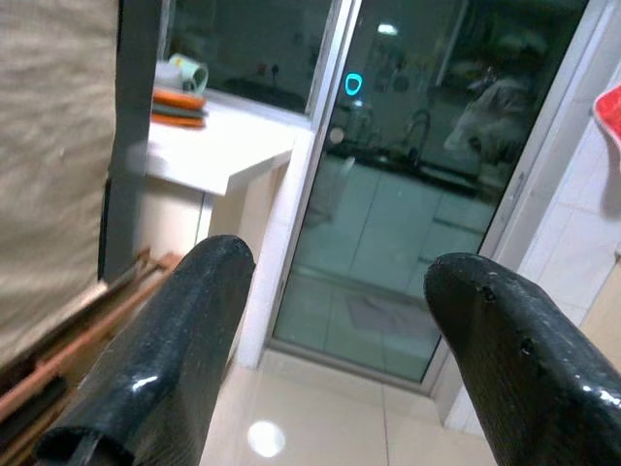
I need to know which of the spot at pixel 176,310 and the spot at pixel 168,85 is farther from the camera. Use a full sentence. Between the spot at pixel 176,310 and the spot at pixel 168,85, the one lying at greater depth is the spot at pixel 168,85.
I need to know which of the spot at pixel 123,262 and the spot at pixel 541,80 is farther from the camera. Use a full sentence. Between the spot at pixel 123,262 and the spot at pixel 541,80, the one lying at greater depth is the spot at pixel 541,80.
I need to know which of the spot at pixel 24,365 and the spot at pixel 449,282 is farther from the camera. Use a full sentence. Between the spot at pixel 24,365 and the spot at pixel 449,282, the one lying at greater depth is the spot at pixel 24,365.
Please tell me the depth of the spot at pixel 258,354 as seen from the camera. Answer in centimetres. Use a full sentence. In camera coordinates, the spot at pixel 258,354 has a depth of 121.7 centimeters.
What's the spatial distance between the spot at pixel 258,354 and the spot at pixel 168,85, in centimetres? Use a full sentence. The Euclidean distance from the spot at pixel 258,354 to the spot at pixel 168,85 measures 80.4 centimeters.
